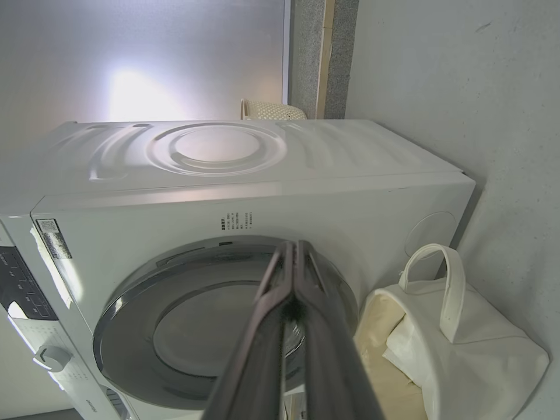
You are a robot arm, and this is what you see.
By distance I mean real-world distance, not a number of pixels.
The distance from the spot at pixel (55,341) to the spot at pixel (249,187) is 451 millimeters.
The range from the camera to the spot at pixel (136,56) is 1088 millimeters.
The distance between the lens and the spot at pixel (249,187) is 448 millimeters.
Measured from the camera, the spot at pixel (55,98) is 1090 millimeters away.
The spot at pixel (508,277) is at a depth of 475 millimeters.
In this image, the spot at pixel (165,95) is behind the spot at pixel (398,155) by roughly 579 millimeters.
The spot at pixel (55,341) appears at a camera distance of 517 millimeters.
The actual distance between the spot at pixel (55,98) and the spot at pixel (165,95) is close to 395 millimeters.
